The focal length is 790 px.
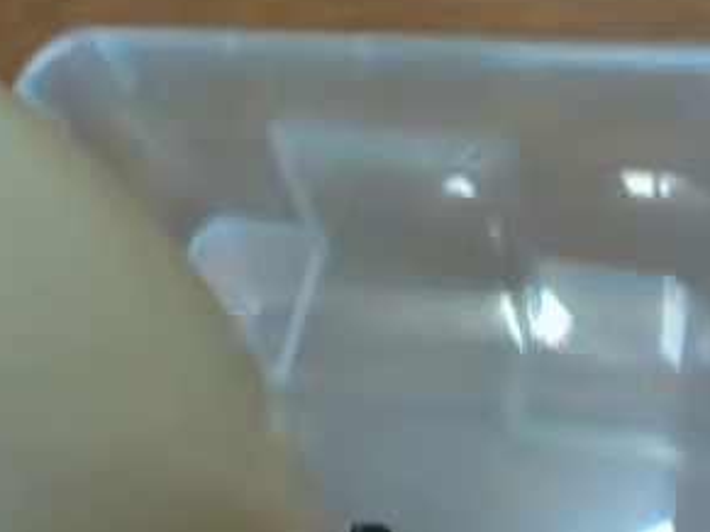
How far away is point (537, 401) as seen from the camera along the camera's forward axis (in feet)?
1.076

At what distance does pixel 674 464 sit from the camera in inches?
12.06

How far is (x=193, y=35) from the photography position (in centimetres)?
28.7

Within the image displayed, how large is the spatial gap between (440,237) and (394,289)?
3.3 cm

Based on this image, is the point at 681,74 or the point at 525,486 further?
the point at 525,486

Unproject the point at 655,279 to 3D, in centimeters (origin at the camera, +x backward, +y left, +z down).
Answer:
(-33.5, -12.5, 0.6)

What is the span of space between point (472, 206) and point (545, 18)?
14.0cm

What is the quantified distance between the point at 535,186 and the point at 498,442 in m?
0.105

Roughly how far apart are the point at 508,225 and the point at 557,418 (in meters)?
0.082

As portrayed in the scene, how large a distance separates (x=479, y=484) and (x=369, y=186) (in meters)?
0.129

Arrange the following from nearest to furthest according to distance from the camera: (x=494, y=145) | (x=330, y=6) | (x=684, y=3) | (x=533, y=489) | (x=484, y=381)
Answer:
(x=494, y=145), (x=533, y=489), (x=484, y=381), (x=684, y=3), (x=330, y=6)

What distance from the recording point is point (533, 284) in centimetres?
34.8

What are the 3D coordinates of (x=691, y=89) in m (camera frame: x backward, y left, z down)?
(-0.236, -0.098, -0.051)

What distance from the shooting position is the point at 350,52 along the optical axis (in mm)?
267

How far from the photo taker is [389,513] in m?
0.325

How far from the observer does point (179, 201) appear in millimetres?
376

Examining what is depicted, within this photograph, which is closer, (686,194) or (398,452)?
(686,194)

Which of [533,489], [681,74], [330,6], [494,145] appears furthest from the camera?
[330,6]

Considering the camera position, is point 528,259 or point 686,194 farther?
point 528,259

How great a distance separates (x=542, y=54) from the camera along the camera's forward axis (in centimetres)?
24.5

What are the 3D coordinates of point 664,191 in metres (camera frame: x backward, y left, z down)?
(-0.288, -0.110, -0.026)

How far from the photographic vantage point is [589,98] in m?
0.254

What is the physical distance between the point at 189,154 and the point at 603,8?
221 millimetres
